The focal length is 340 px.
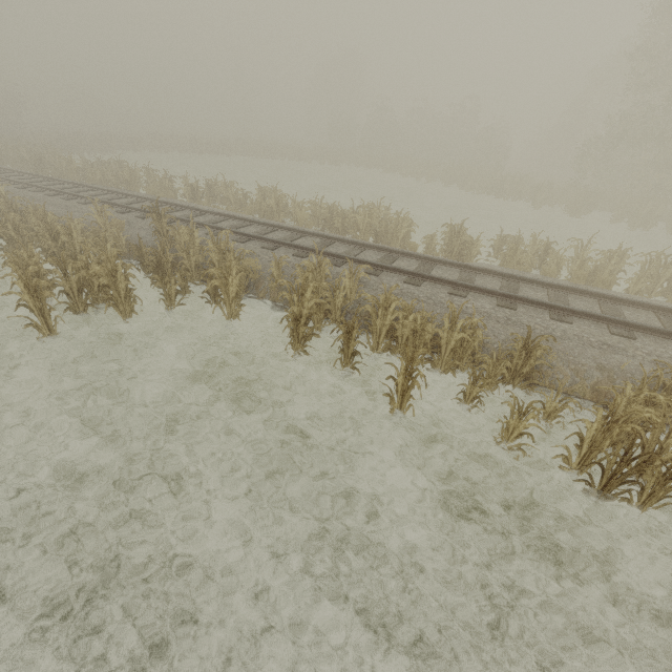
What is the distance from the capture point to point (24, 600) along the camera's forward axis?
12.4 feet

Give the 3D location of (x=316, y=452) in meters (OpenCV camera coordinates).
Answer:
(-0.33, 1.98, 5.73)

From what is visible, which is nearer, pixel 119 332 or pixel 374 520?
pixel 374 520

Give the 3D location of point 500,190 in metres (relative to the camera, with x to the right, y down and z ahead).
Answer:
(12.69, -11.23, 25.94)

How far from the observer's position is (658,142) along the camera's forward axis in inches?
747

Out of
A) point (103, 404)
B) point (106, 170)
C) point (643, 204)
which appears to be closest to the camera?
point (103, 404)

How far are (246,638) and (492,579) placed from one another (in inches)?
119

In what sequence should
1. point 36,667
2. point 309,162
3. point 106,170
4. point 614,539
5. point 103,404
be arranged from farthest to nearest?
point 309,162, point 106,170, point 103,404, point 614,539, point 36,667

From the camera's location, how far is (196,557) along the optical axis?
4.25 metres

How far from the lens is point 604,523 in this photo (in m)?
4.97

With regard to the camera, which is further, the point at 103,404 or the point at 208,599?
the point at 103,404

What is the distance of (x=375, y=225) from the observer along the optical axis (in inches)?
566

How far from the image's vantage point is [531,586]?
13.8 ft

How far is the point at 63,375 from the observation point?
6875 millimetres

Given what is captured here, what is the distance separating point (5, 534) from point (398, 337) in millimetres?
6910

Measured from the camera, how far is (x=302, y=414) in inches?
254

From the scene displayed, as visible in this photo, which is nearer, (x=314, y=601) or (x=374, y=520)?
(x=314, y=601)

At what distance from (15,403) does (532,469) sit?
9278mm

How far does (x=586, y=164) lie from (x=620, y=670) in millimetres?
29404

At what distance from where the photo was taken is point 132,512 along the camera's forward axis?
4660 millimetres
